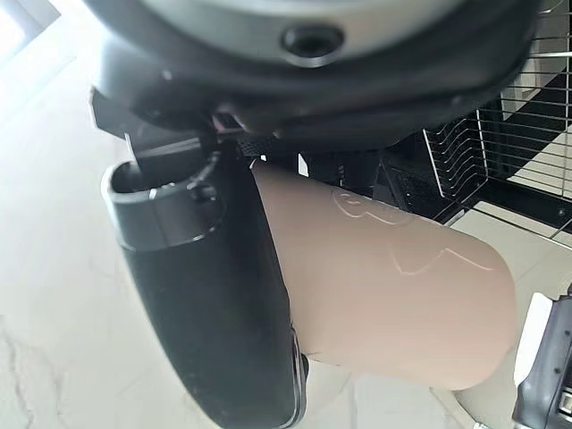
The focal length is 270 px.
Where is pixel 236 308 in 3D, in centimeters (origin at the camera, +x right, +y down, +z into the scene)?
(-1.2, 2.2, 6.7)

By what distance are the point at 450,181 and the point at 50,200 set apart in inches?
37.53

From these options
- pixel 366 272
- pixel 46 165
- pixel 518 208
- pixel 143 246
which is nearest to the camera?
pixel 143 246

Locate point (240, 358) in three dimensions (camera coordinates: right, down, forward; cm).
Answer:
(-1.2, 3.7, 7.3)

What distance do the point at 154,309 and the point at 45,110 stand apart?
83.9cm

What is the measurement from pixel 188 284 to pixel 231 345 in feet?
0.070

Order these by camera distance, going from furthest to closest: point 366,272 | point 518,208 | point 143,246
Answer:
point 518,208
point 366,272
point 143,246

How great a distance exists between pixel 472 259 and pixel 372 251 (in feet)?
0.145

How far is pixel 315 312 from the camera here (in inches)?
3.50

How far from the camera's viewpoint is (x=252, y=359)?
7.4cm

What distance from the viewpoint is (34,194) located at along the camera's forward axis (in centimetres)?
68.5

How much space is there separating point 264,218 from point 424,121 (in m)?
0.044

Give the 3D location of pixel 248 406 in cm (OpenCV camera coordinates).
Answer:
(-1.1, 5.5, 8.0)

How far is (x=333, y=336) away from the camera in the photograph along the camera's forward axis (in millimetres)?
92

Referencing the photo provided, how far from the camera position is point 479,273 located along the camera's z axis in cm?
10.3

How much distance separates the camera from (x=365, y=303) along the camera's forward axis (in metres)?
0.092

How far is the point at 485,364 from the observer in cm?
10.1

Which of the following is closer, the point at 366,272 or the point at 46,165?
the point at 366,272

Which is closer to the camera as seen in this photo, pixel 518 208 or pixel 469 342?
pixel 469 342

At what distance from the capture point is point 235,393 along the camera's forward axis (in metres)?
0.078

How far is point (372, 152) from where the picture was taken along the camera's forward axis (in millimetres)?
119

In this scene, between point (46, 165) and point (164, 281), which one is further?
point (46, 165)

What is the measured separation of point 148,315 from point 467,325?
4.28 inches
